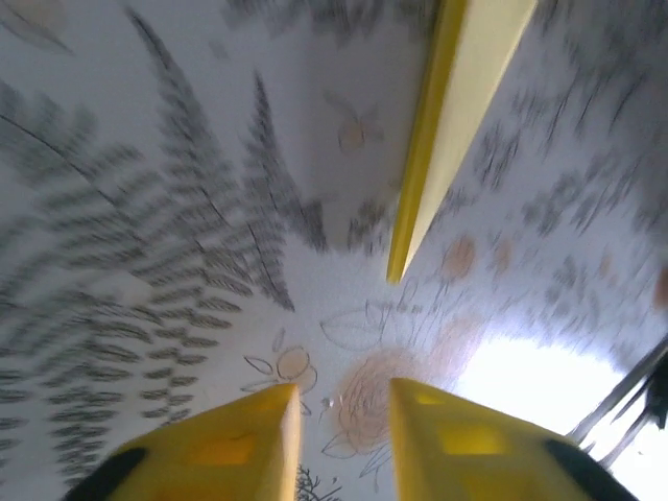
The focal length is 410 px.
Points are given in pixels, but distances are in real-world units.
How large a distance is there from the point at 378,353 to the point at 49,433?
0.093 metres

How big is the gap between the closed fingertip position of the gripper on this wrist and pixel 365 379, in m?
0.047

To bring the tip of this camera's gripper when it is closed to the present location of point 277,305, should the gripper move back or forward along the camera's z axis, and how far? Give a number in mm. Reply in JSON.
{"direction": "forward", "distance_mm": 19}

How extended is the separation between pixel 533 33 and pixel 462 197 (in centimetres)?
6.6

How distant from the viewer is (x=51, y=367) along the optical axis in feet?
0.280

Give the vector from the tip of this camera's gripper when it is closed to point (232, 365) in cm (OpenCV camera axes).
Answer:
(-3.0, -0.3, 1.6)

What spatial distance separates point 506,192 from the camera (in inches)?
6.30

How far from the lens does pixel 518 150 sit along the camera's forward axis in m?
0.159

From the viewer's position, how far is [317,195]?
0.113 m

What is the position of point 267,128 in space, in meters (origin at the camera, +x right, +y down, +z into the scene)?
(-0.017, -0.030, 0.100)

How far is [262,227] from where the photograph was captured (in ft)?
0.346

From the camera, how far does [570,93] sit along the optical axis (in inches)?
6.69

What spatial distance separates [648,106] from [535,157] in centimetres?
10.2

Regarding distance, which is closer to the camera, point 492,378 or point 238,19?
point 238,19

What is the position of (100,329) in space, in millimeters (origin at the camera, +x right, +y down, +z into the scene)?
(-52, 17, 89)

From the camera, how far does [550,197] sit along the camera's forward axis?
7.04 inches

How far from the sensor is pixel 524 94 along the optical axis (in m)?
0.153

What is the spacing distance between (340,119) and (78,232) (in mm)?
69

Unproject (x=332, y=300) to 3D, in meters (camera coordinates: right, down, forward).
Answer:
(-0.002, 0.015, 0.123)

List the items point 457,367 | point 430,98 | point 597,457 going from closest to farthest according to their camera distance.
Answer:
point 430,98 < point 457,367 < point 597,457

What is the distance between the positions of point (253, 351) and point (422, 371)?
0.073 m

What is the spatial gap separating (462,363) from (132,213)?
138 mm

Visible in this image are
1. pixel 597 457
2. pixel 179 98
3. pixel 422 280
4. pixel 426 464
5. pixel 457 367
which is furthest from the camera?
pixel 597 457

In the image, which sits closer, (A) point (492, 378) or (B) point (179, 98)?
(B) point (179, 98)

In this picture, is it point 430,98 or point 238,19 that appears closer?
point 238,19

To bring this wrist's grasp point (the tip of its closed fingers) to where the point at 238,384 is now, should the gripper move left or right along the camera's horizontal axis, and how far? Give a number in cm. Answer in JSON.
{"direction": "left", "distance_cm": 2.9}

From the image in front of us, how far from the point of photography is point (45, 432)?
88 millimetres
